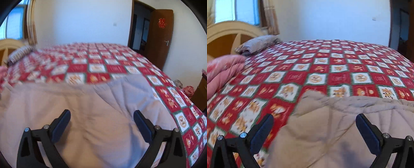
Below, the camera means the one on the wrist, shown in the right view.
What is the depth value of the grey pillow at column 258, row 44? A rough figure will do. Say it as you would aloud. Ninety-four centimetres.
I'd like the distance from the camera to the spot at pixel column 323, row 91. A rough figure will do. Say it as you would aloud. Thirty-four centimetres.
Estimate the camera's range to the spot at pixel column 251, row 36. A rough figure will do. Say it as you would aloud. One hundred twelve centimetres.
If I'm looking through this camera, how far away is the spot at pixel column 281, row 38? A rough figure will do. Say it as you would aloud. One hundred eighty-nine centimetres.
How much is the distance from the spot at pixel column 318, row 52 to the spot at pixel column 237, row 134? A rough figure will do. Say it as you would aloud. Sixty-seven centimetres.
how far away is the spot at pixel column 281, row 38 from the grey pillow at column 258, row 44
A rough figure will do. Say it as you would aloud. One hundred nine centimetres.
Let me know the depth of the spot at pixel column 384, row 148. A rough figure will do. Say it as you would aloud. Four centimetres.
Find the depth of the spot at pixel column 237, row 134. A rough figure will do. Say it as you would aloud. Nineteen centimetres.
